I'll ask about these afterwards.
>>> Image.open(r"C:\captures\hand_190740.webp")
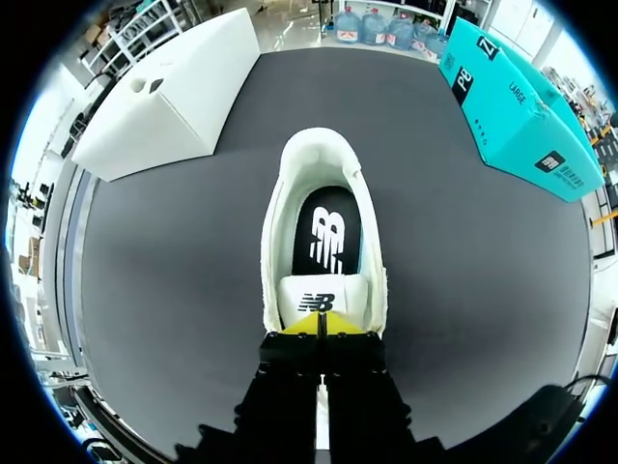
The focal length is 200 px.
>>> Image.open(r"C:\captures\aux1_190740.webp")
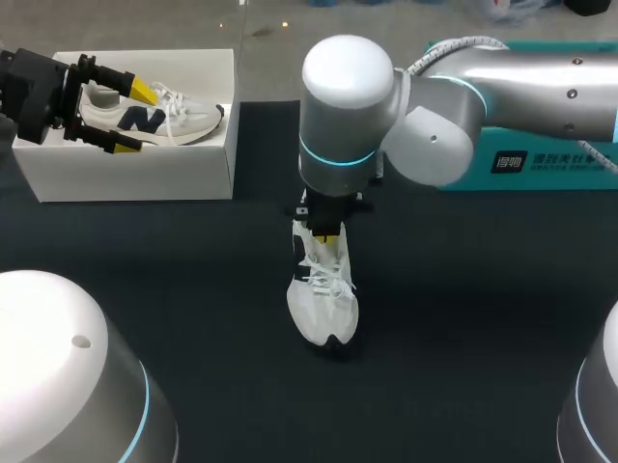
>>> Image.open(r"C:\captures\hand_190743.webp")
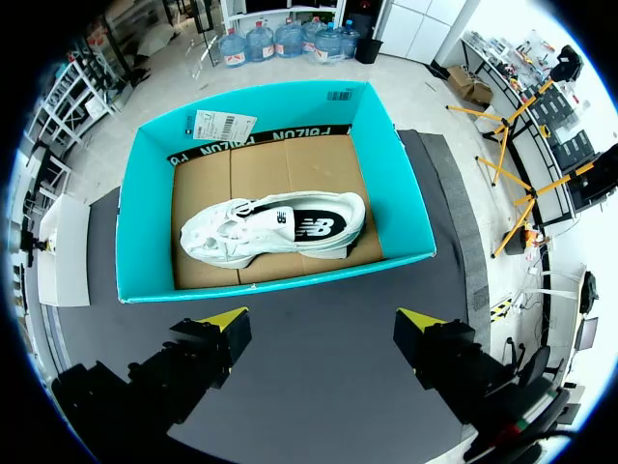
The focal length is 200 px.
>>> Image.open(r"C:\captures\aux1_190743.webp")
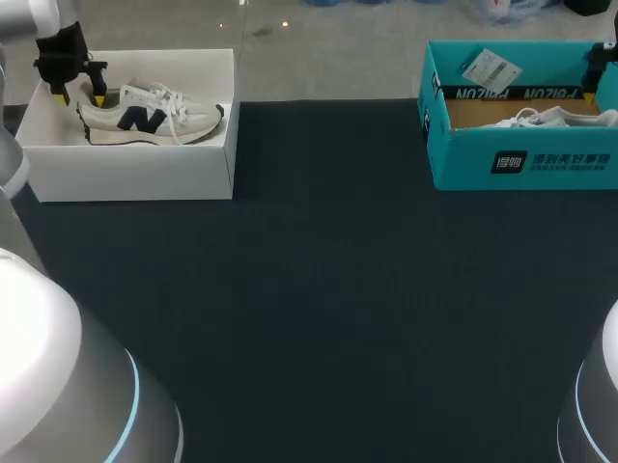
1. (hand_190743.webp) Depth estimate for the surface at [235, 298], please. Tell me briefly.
12.4 inches from the camera.
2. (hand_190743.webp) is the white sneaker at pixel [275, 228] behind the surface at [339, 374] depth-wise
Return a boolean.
False
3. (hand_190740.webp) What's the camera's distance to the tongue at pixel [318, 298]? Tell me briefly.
Somewhere near 4.4 inches.
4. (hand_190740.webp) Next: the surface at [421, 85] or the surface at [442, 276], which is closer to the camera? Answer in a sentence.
The closer one is the surface at [442, 276].
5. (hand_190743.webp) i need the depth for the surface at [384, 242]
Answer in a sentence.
It's about 13.0 inches away.
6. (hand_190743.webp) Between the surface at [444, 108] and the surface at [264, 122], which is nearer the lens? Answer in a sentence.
That's the surface at [264, 122].
